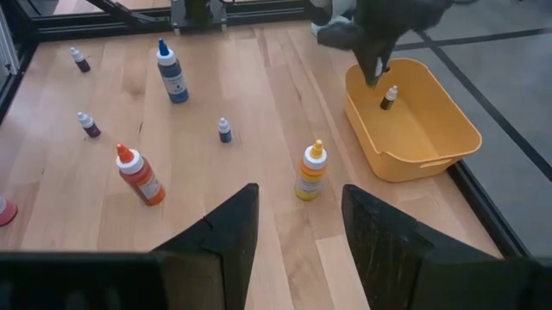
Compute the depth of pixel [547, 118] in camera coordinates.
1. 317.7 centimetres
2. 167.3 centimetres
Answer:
2. 167.3 centimetres
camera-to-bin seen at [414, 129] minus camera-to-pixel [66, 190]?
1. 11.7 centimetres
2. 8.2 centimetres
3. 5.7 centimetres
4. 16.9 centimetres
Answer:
2. 8.2 centimetres
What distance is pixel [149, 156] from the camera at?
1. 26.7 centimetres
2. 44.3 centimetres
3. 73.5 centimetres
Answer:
2. 44.3 centimetres
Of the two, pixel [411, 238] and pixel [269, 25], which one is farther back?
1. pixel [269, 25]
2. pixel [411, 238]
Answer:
1. pixel [269, 25]
